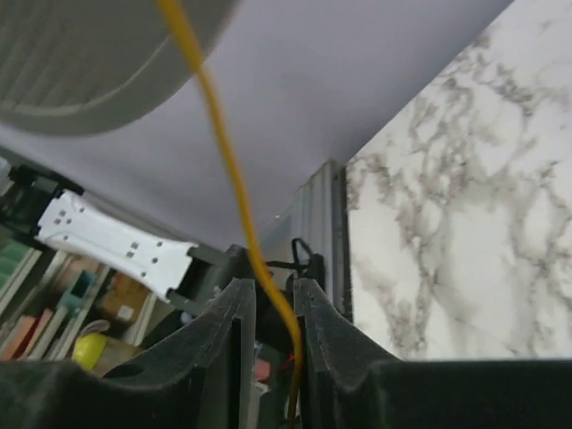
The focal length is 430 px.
**Question:** Which is farther away in this picture, point x=571, y=267 or point x=494, y=168?
**Answer:** Of point x=571, y=267 and point x=494, y=168, the more remote from the camera is point x=494, y=168.

**Question:** What's nearer the camera in this picture, point x=132, y=151 or point x=559, y=14?
**Answer:** Of point x=559, y=14 and point x=132, y=151, the one nearer the lens is point x=559, y=14.

**Question:** I want to know how far point x=132, y=151 is from point x=395, y=391. (in cm) No need to be exact.
**Answer:** From point x=132, y=151 to point x=395, y=391 it is 72cm.

**Question:** What's the camera's distance to point x=395, y=391? (in cm) No need to be exact.
**Answer:** The distance from the camera to point x=395, y=391 comes out to 3cm.

